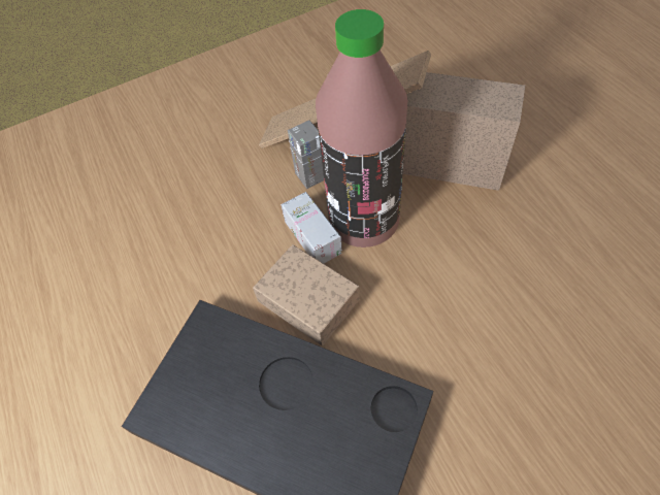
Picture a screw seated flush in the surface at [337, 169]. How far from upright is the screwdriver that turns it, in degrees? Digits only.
90
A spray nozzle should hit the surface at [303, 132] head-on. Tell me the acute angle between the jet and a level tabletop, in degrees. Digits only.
90
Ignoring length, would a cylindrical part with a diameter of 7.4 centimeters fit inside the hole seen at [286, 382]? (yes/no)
no
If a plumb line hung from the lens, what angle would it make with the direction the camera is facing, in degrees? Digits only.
33
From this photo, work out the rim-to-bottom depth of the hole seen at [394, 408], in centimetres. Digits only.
0.6
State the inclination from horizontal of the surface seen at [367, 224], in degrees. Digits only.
90
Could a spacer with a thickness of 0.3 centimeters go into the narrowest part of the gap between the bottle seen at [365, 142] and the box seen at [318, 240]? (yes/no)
yes
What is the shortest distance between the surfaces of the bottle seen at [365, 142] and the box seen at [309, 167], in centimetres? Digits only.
2.6
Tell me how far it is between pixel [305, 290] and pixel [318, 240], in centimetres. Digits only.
4.7
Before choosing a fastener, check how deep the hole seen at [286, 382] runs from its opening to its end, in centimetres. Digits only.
0.4
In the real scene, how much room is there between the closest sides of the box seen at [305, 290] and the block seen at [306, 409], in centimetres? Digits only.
0.8
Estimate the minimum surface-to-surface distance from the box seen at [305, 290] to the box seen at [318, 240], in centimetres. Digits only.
0.4
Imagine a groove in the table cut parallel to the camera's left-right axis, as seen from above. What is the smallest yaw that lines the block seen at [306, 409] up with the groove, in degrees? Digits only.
24
